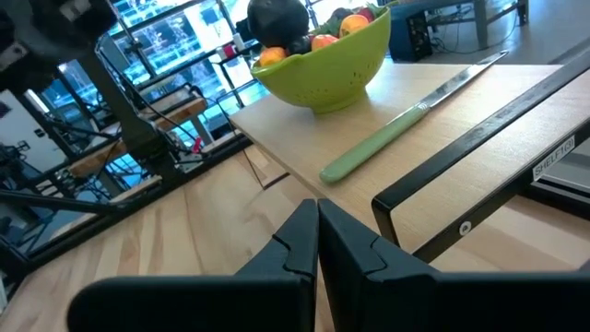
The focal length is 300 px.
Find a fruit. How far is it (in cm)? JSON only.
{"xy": [273, 54], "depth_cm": 28.0}
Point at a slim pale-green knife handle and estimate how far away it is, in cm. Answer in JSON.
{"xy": [365, 148], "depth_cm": 20.9}
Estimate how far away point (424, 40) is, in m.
3.133
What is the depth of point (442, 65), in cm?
30.2
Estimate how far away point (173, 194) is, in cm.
70.0
